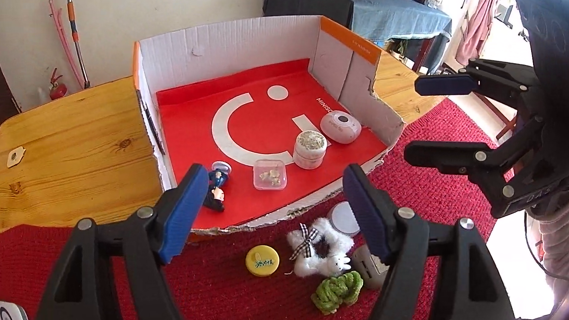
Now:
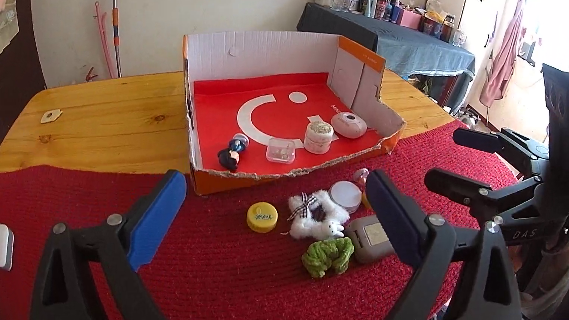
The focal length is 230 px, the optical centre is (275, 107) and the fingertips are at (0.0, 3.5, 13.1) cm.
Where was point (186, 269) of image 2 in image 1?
out of view
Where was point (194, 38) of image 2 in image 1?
[148, 43]
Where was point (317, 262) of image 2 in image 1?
[329, 304]
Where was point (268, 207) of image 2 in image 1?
[267, 250]
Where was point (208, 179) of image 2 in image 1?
[196, 236]
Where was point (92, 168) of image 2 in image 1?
[68, 222]
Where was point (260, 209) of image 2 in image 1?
[259, 254]
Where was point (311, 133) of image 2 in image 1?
[302, 150]
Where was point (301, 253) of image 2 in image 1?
[310, 292]
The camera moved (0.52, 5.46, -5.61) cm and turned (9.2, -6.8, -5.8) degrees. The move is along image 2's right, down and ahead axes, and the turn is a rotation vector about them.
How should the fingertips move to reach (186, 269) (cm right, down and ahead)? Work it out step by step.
Match in image 1: out of view, so can't triangulate
Estimated depth ≈ 15.2 cm
Right of the camera ≈ -7.7 cm
Down from the camera ≈ 14.0 cm
From the fingertips = (right, down, depth) − fingertips = (-7.7, 14.0, 15.2) − (0.0, 3.5, 13.1) = (-7.7, 10.5, 2.1) cm
Between the fingers? no
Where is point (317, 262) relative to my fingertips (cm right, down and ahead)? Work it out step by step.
Match in image 1: (329, 304)
Lens distortion: too large to triangulate
Estimated depth ≈ 15.3 cm
Right of the camera ≈ 3.4 cm
Down from the camera ≈ 12.5 cm
From the fingertips = (right, down, depth) − fingertips = (3.4, 12.5, 15.3) − (0.0, 3.5, 13.1) = (3.4, 9.0, 2.2) cm
Between the fingers? no
